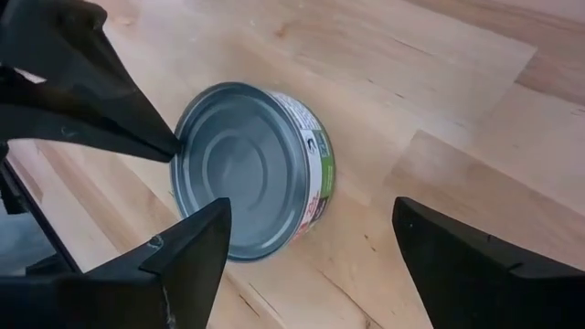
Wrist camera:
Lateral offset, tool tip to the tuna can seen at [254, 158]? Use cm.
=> Left by 2.7cm.
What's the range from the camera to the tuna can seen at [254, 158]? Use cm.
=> Around 13.5cm.
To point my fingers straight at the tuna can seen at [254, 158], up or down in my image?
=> Up.
